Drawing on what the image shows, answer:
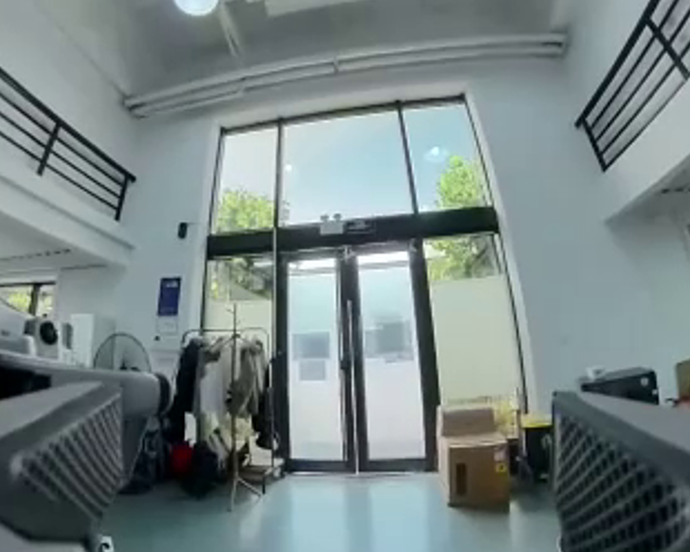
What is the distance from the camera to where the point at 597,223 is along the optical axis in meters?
3.310

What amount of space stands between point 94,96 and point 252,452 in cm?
484.4

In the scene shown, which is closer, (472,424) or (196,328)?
(472,424)

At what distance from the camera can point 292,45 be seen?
420.5 centimetres

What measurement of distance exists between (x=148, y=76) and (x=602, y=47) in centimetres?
629.0

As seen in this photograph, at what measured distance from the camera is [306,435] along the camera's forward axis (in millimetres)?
3484

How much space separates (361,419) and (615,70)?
458.1cm

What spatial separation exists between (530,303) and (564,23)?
12.139 ft

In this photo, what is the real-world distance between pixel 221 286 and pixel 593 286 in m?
4.249

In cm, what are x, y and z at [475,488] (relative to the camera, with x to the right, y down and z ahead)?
(103.2, 170.8, 241.8)

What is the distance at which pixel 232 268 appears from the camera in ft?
13.147

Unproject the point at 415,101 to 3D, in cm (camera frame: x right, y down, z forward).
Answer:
(100.8, -243.2, 428.0)

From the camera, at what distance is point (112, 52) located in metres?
3.484

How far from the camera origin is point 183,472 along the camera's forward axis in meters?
2.940

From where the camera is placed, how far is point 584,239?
330.4cm

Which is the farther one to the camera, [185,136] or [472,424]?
[185,136]

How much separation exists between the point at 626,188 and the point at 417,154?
8.090ft

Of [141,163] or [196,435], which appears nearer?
[196,435]

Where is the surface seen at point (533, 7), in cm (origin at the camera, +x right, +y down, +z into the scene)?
(273.6, -370.0, 352.8)

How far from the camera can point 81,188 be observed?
334.3cm

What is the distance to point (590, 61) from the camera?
304.8 centimetres
